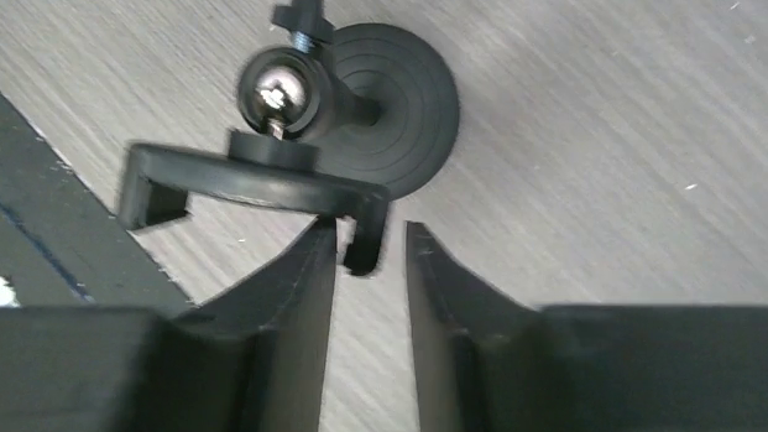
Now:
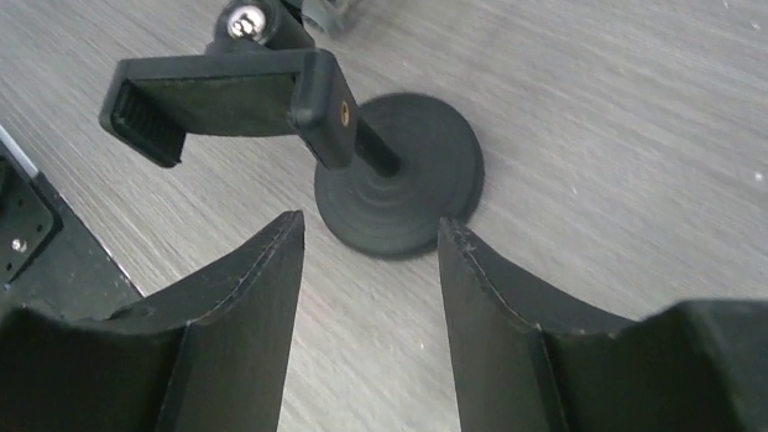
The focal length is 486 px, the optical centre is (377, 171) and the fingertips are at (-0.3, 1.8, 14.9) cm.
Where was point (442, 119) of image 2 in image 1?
[428, 70]
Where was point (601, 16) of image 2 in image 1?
out of view
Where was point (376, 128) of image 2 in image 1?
[360, 70]
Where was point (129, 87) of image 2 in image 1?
[151, 186]
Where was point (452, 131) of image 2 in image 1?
[435, 86]
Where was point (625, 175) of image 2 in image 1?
[584, 162]
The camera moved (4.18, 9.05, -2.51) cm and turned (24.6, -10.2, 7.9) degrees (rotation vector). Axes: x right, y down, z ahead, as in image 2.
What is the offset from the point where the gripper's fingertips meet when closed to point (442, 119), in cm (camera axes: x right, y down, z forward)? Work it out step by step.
Match in image 1: (428, 70)
Lens distortion: small
With the camera's turn undone = (428, 70) rotated by (-24.6, 10.2, -7.9) degrees = (519, 269)
Shift in y = 269 - 119 = 150 px
Pixels from centre = 269 - 171 = 98 px
Depth = (focal length * move down - pixels from centre * move ahead) / shift = (486 * 9.05 - 98 * (-2.51)) / 150 = (4398.3 - (-245.98)) / 150 = 4644.28 / 150 = 31.0 cm
Right of the camera = (x - centre x) * depth / focal length = (442 - 377) * 31.0 / 486 = 4.1 cm
Down from the camera = (y - centre y) * depth / focal length = (119 - 171) * 31.0 / 486 = -3.3 cm
From the fingertips = (right, down, depth) - fingertips = (4.1, -3.3, 31.0) - (-0.3, 1.8, 14.9) = (4.4, -5.1, 16.1) cm
Would closing now pinch that exact spot? no
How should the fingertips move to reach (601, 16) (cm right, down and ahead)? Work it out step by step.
Match in image 1: out of view, so can't triangulate
Estimated depth ~ 30.9 cm
Right of the camera ~ 14.4 cm
Down from the camera ~ -9.9 cm
From the fingertips = (right, down, depth) - fingertips = (14.4, -9.9, 30.9) - (-0.3, 1.8, 14.9) = (14.7, -11.7, 16.0) cm
Would closing now pinch that exact spot? no
